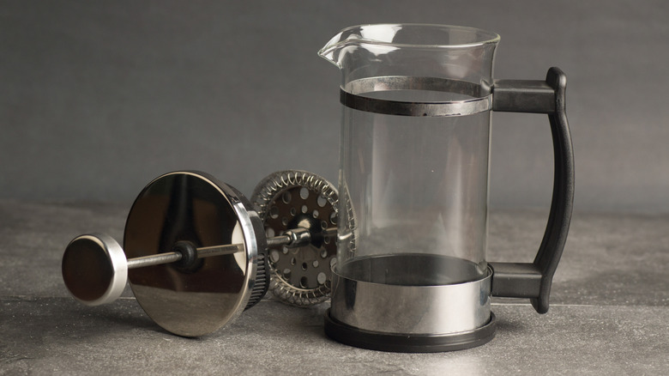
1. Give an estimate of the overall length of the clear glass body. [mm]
126 mm
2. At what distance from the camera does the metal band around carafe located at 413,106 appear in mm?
643 mm
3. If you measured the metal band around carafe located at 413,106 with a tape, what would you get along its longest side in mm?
72 mm
